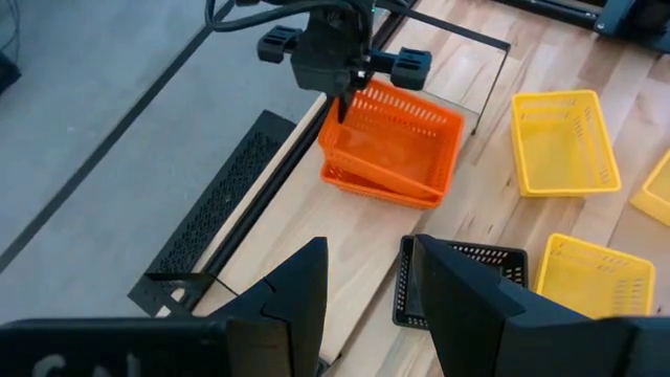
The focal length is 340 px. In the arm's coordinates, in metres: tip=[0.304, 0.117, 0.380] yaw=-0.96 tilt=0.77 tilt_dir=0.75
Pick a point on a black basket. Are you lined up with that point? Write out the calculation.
Black basket: at (506, 260)
Where the gripper would land if lowered straight down: (384, 318)
Offset right in the image ≈ 0.164 m
Offset up in the image ≈ 0.068 m
Image right, in the arm's axes = (cos(yaw), sin(yaw)) = (cos(-0.96), sin(-0.96)) = (0.574, -0.819)
Image up, in the arm's axes = (-sin(yaw), cos(yaw)) = (0.819, 0.574)
Move = offset right × image right + offset up × image up = 0.164 × (0.574, -0.819) + 0.068 × (0.819, 0.574) = (0.150, -0.095) m
Goal = tip + move = (0.304, 0.117) + (0.150, -0.095) = (0.454, 0.022) m
Distance to move = √(0.150² + (-0.095)²) = 0.178 m
Lined up (within 0.02 m)? 0.178 ≥ 0.02, so no
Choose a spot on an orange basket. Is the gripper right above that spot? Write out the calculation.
Orange basket: at (394, 142)
Where the gripper would land if lowered straight down: (384, 318)
Offset right in the image ≈ 0.028 m
Offset up in the image ≈ 0.237 m
Image right, in the arm's axes = (cos(yaw), sin(yaw)) = (cos(-0.96), sin(-0.96)) = (0.574, -0.819)
Image up, in the arm's axes = (-sin(yaw), cos(yaw)) = (0.819, 0.574)
Move = offset right × image right + offset up × image up = 0.028 × (0.574, -0.819) + 0.237 × (0.819, 0.574) = (0.210, 0.113) m
Goal = tip + move = (0.304, 0.117) + (0.210, 0.113) = (0.514, 0.230) m
Distance to move = √(0.210² + 0.113²) = 0.238 m
Lined up (within 0.02 m)? 0.238 ≥ 0.02, so no
